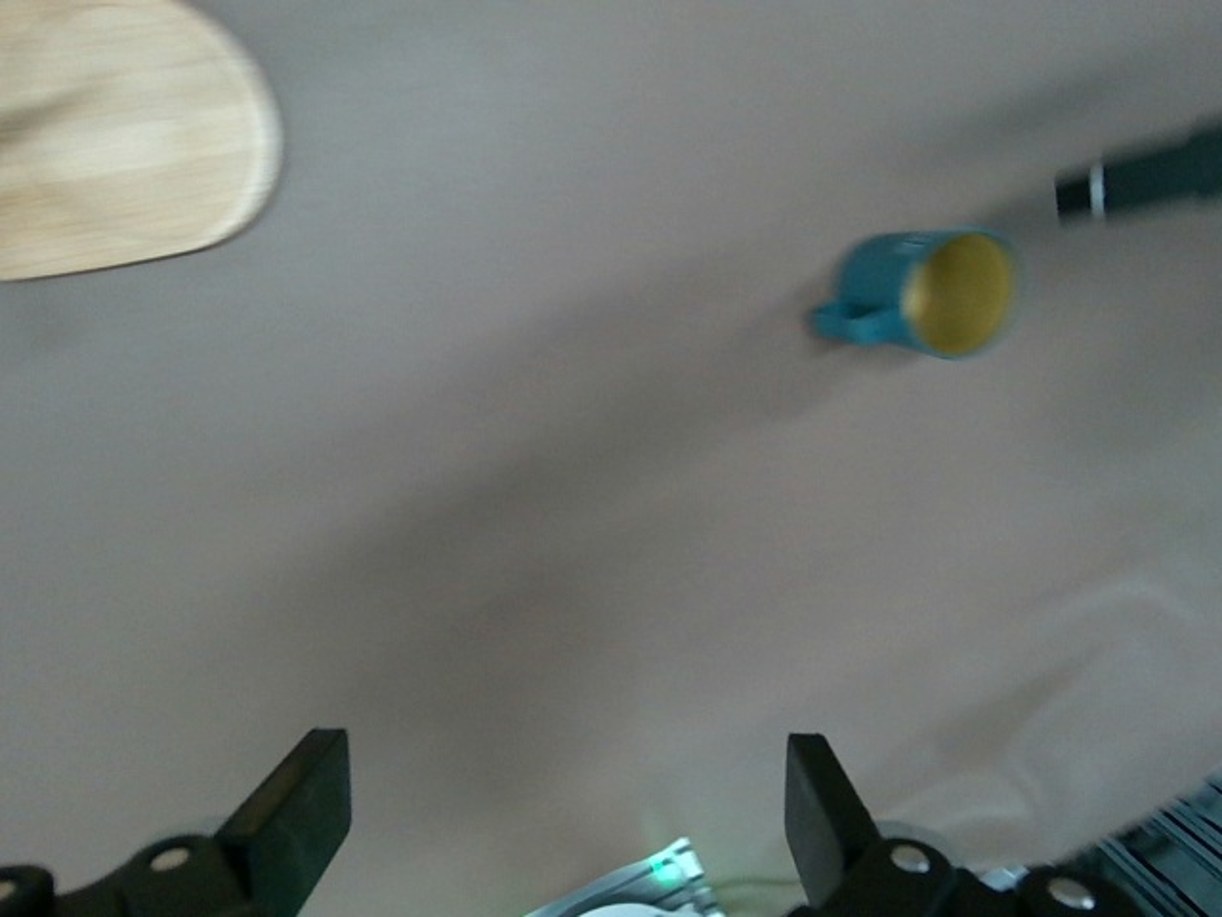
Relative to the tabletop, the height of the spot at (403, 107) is 0.000 m.
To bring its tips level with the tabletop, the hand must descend 0.364 m.
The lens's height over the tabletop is 0.501 m.
